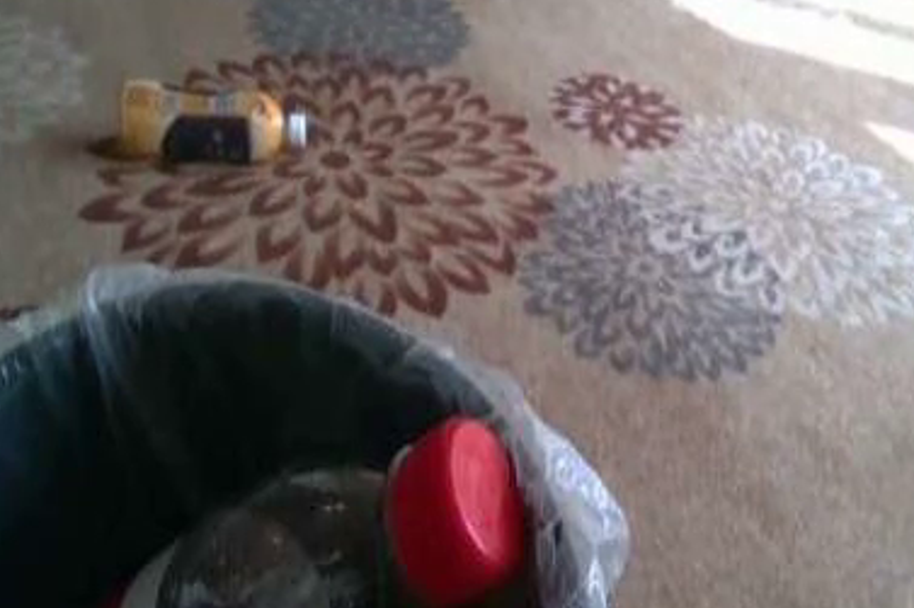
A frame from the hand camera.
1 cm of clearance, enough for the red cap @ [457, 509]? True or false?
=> false
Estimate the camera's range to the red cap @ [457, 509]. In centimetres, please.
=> Its depth is about 16.2 cm.
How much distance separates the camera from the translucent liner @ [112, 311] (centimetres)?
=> It's 21.7 cm away.
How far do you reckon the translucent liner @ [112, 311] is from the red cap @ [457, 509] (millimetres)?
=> About 119 mm, straight-line.
